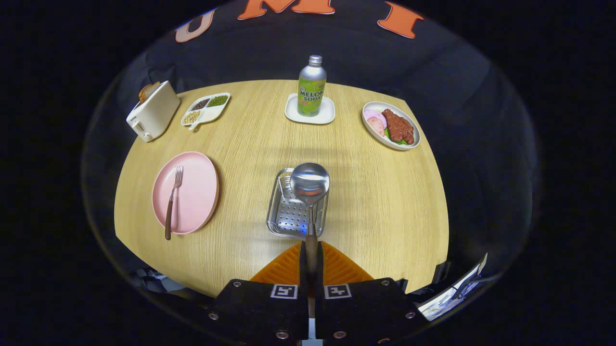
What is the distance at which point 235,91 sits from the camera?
17.80 inches

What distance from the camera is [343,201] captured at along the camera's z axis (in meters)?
0.30

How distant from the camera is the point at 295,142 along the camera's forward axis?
35.8cm

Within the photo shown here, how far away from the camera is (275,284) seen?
0.212 feet

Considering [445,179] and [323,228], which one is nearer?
[323,228]

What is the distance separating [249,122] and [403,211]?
462 millimetres

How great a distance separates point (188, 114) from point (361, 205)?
608mm

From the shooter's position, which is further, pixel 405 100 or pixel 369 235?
pixel 405 100

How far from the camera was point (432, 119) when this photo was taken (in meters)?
0.52

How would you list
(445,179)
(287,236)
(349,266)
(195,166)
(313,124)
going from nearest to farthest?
(349,266), (287,236), (195,166), (313,124), (445,179)

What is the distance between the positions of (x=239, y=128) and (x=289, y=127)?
0.14 metres

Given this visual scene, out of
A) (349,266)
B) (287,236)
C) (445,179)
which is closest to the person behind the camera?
(349,266)

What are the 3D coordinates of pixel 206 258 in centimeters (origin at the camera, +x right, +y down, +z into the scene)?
(-21.9, 18.9, 23.0)

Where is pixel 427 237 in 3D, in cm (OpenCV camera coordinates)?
(27.5, 15.8, 27.7)

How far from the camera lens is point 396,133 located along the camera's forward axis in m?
0.36

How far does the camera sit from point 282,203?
278 millimetres

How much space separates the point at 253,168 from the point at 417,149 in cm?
44.6

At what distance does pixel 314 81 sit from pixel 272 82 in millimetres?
325

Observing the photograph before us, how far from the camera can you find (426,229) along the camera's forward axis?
0.938 feet

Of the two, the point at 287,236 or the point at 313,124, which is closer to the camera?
the point at 287,236

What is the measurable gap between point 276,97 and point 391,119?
36.2 centimetres

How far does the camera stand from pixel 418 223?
0.956ft

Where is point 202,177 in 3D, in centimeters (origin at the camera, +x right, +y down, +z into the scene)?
(-24.4, -0.5, 29.3)
